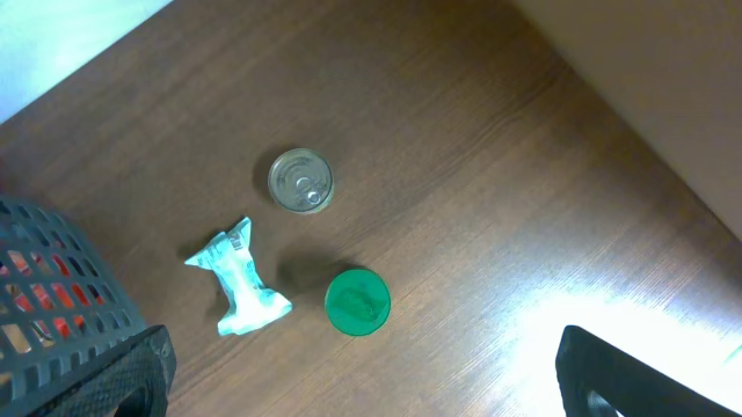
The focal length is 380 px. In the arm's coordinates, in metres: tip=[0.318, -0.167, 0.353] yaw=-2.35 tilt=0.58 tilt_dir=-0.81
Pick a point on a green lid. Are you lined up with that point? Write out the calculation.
Green lid: pixel (356, 299)
Spot straight below the gripper: (364, 286)
Offset right in the picture ≈ -0.009 m
Offset up in the picture ≈ -0.013 m
Picture right, in the arm's axes = (cos(yaw), sin(yaw)) = (cos(-2.35), sin(-2.35)) = (-0.703, -0.711)
Picture up, in the arm's axes = (-sin(yaw), cos(yaw)) = (0.711, -0.703)
Move = offset right · picture right + offset up · picture up = -0.009 · (-0.703, -0.711) + (-0.013) · (0.711, -0.703) = (-0.003, 0.016) m
Target = tip + move = (0.318, -0.167) + (-0.003, 0.016) = (0.315, -0.151) m
Distance to move = √((-0.003)² + 0.016²) = 0.016 m
Lined up (within 0.02 m)? 0.016 < 0.02, so yes
